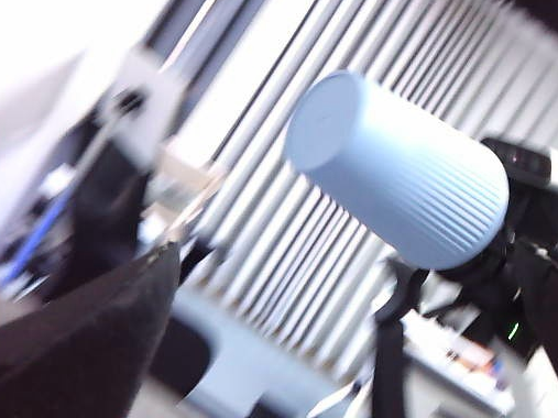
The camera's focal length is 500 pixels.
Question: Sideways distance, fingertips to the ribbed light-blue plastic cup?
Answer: 43 millimeters right

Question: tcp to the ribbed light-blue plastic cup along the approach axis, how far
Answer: 180 millimeters

